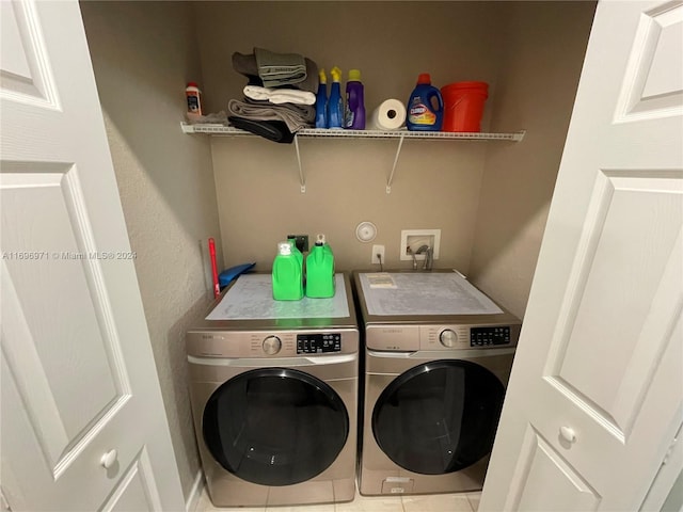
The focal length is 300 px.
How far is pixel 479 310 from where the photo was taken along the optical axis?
138 cm

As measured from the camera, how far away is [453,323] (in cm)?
125

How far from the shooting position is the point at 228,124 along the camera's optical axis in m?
1.43

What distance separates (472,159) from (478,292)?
84 cm

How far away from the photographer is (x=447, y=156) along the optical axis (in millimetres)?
1834

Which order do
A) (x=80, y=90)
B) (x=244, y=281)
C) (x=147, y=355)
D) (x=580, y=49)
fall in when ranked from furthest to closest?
(x=244, y=281)
(x=580, y=49)
(x=147, y=355)
(x=80, y=90)

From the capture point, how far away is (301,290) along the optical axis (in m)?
1.47

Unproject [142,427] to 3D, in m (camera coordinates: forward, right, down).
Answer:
(0.82, -0.54, 0.46)

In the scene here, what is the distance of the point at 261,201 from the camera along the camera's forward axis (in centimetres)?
185

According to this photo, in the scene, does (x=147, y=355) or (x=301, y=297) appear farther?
(x=301, y=297)

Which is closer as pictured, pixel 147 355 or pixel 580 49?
pixel 147 355

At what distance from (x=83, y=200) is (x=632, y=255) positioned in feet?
3.70

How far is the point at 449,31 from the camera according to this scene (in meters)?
1.64

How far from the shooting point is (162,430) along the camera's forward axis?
913 millimetres

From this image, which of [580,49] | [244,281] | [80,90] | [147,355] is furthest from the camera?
[244,281]

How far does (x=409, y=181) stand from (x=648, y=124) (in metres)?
1.32

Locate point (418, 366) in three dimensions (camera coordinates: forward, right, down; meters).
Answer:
(1.26, 0.33, 0.46)

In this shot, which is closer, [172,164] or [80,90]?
[80,90]

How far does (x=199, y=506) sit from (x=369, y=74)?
2.43m

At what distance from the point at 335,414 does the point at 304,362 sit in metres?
0.29

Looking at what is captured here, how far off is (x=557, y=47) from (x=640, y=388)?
4.52 ft

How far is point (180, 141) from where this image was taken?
4.55 feet

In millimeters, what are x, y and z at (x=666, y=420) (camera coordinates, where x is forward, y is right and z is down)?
(593, 640, 325)
